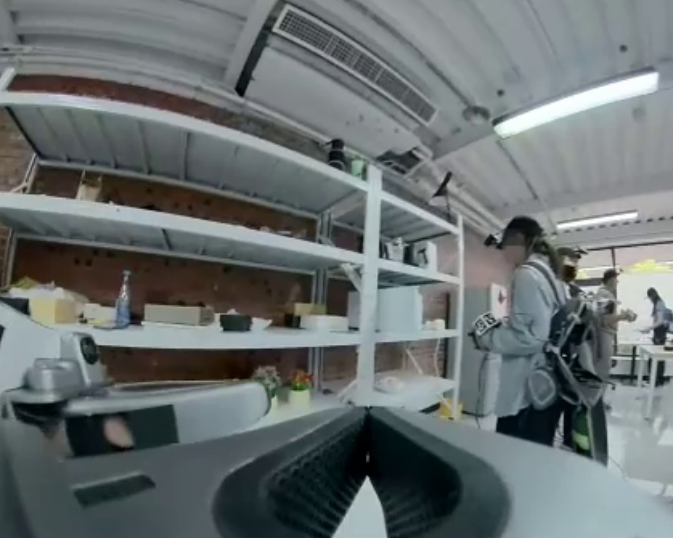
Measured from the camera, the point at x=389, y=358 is 2.2m away.
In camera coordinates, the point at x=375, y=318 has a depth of 1.3m.
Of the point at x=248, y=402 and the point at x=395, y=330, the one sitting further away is the point at x=395, y=330.
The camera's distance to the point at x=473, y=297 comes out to 2.5m.
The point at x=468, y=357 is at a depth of 2.4m.
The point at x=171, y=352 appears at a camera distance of 1.3m.
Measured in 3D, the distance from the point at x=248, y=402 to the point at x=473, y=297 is 2.9m.
